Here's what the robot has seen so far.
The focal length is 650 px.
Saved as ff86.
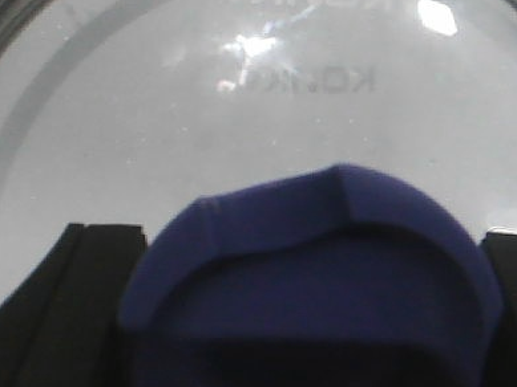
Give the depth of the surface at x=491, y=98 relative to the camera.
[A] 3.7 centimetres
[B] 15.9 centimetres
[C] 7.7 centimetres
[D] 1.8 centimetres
B
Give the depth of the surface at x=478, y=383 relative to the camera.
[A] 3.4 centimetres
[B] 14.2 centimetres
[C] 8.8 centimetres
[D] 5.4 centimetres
C
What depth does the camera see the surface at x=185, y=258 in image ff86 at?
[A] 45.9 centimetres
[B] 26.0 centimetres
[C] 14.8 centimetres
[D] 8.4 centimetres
D
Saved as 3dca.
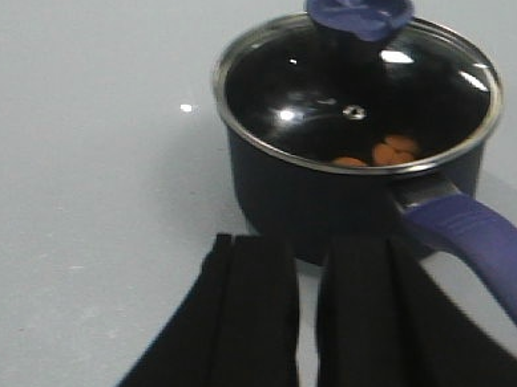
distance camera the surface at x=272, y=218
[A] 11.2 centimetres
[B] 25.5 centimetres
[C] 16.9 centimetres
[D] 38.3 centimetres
D
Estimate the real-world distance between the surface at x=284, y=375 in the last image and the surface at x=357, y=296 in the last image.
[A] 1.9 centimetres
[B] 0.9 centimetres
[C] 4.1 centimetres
A
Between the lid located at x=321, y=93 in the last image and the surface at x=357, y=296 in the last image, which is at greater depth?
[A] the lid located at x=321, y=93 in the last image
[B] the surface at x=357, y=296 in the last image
A
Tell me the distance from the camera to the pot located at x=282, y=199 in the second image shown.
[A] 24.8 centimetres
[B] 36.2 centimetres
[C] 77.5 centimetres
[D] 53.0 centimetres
B
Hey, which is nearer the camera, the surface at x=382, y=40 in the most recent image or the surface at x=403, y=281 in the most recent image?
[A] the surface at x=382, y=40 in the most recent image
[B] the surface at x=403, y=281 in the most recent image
B
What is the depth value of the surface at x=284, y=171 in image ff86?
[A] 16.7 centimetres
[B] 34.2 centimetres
A
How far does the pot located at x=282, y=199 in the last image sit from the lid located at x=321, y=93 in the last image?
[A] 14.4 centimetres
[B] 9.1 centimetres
B
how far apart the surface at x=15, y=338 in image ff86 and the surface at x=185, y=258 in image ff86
2.2 centimetres
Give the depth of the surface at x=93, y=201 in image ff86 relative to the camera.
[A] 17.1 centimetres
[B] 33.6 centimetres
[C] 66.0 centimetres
A
